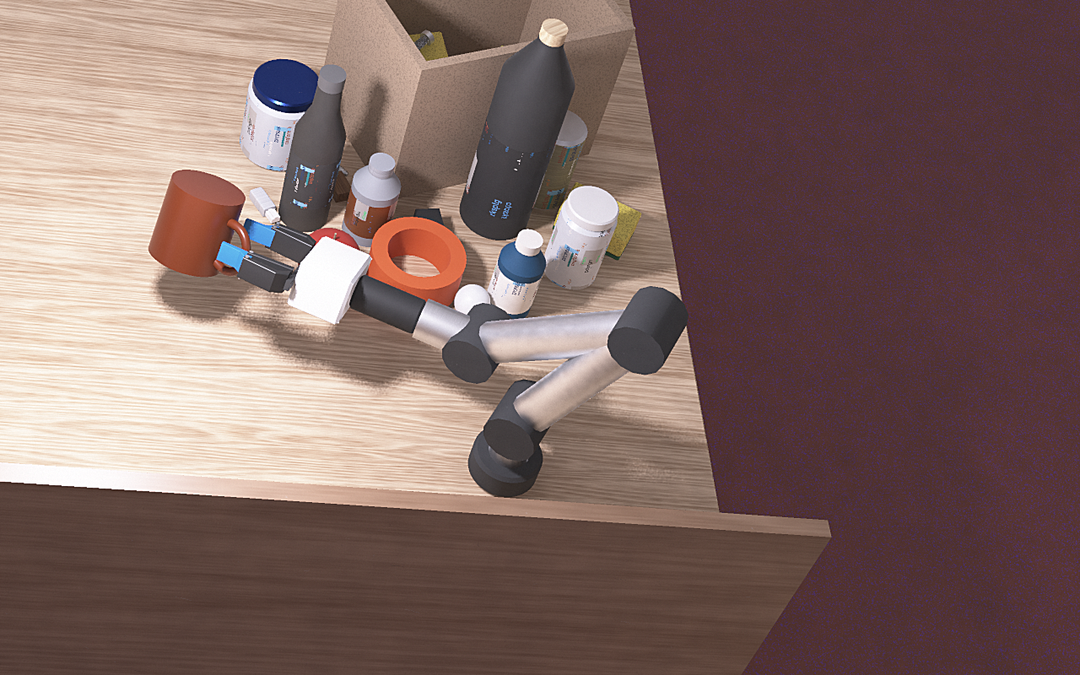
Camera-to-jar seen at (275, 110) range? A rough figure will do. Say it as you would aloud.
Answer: Two hundred eighteen centimetres
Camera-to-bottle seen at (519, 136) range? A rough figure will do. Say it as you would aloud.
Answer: Two hundred thirteen centimetres
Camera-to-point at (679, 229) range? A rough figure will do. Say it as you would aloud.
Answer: Three hundred twenty-eight centimetres
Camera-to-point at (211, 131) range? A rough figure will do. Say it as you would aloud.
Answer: Two hundred twenty-seven centimetres
